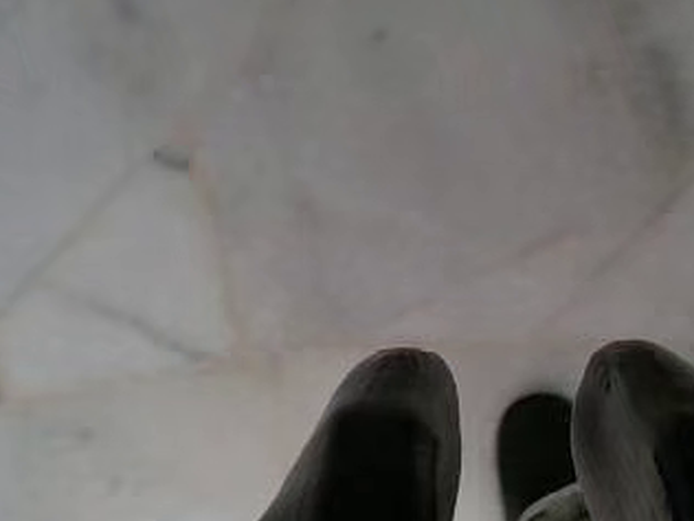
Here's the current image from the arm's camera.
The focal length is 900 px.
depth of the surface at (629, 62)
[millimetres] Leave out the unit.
639
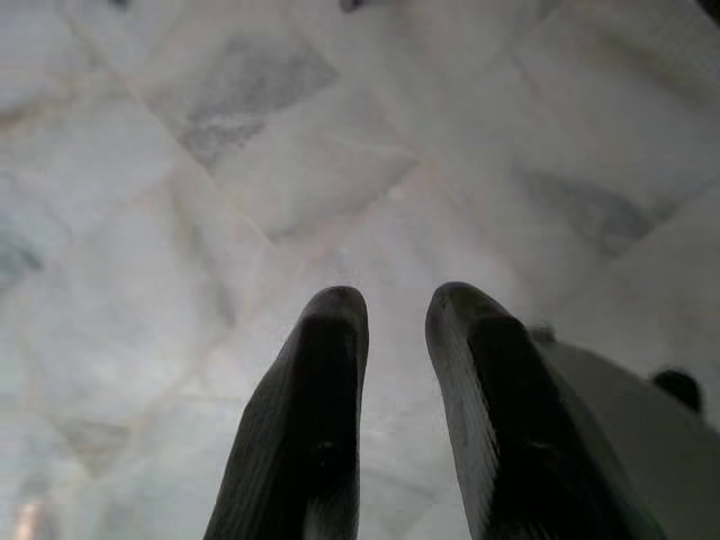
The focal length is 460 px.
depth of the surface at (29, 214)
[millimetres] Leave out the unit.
784
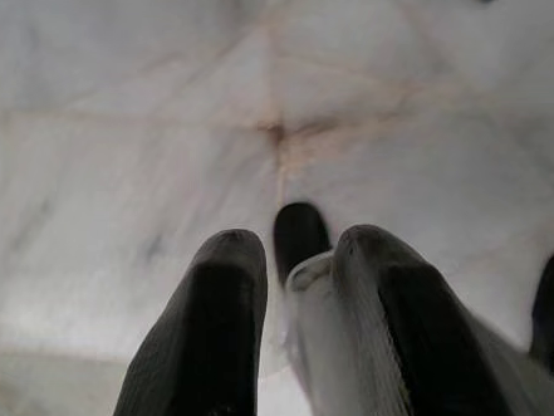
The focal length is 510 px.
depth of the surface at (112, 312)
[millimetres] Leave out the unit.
668
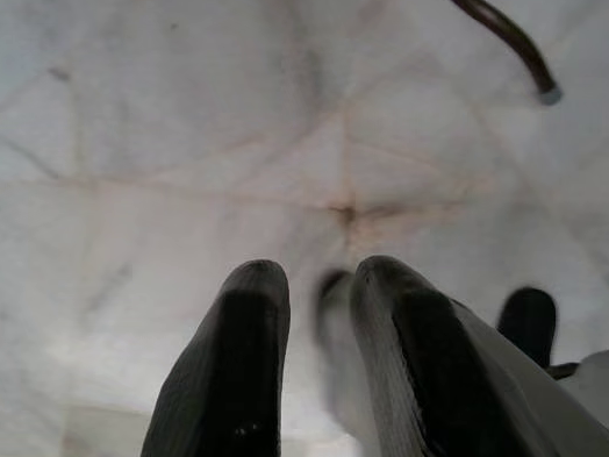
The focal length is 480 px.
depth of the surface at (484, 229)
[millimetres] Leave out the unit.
652
